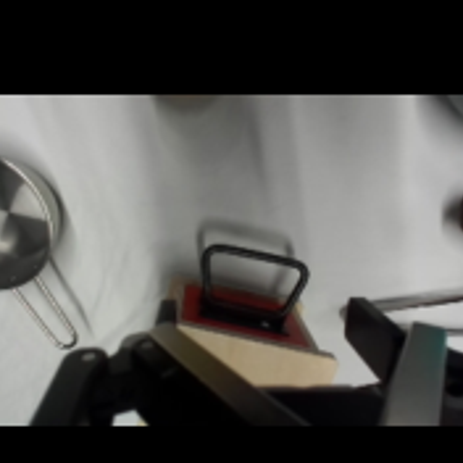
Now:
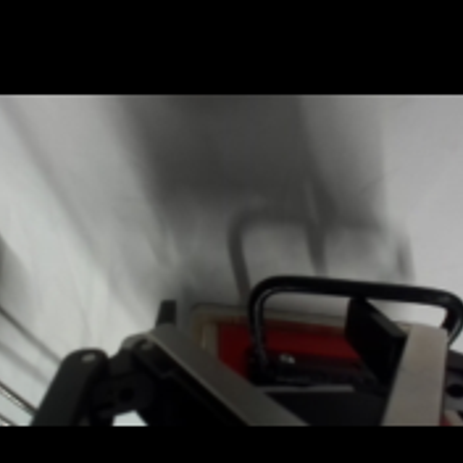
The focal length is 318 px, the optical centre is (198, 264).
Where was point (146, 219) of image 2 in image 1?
[152, 217]
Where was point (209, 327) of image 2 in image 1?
[179, 286]
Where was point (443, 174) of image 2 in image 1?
[304, 211]
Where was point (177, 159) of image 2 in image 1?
[173, 187]
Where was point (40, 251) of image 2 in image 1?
[89, 229]
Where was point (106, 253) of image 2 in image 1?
[126, 234]
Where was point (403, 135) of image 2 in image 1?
[283, 189]
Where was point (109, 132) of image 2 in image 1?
[141, 170]
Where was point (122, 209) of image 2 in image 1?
[140, 210]
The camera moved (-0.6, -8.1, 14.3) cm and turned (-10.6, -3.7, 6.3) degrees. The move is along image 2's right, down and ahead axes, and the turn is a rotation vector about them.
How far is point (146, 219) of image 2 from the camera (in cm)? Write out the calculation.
In image 1: (152, 217)
Lens distortion: small
Corrected for the turn = (152, 217) rotated by (10.6, 3.7, -6.3) degrees = (163, 160)
Parallax in y = 160 - 219 = -59 px
Pixels from centre = 160 - 264 = -104 px
Depth = (focal length * move down - pixels from centre * move ahead) / parallax = (318 * (-8.1) - (-104) * 14.3) / (-59) = (-2575.8 - (-1487.2)) / (-59) = -1088.6 / (-59) = 18.5 cm
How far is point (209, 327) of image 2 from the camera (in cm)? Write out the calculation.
In image 1: (179, 286)
Lens distortion: small
Corrected for the turn = (179, 286) rotated by (10.6, 3.7, -6.3) degrees = (199, 228)
Parallax in y = 228 - 327 = -99 px
Pixels from centre = 228 - 264 = -36 px
Depth = (focal length * move down - pixels from centre * move ahead) / parallax = (318 * (-8.1) - (-36) * 14.3) / (-99) = (-2575.8 - (-514.8)) / (-99) = -2061 / (-99) = 20.8 cm
